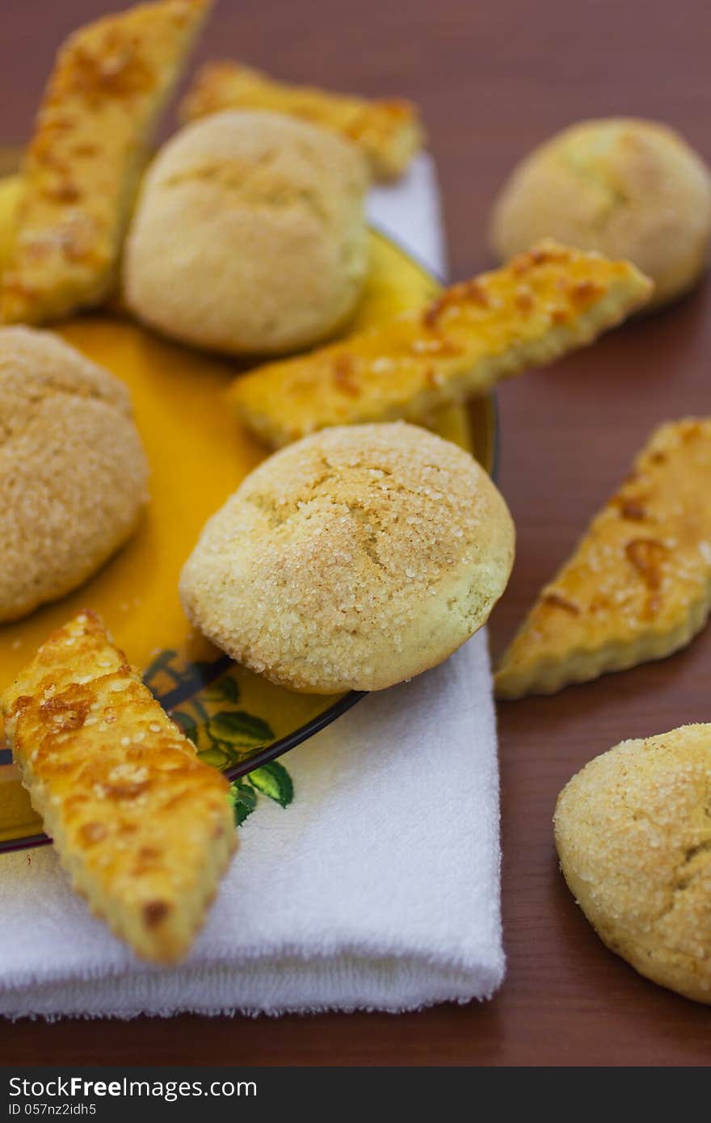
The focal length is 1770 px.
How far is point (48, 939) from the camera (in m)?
0.304
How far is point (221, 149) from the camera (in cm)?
40.6
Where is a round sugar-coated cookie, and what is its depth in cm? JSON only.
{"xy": [353, 559], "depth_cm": 31.9}
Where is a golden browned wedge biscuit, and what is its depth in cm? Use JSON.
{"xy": [445, 345], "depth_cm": 36.8}
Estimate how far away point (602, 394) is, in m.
0.421
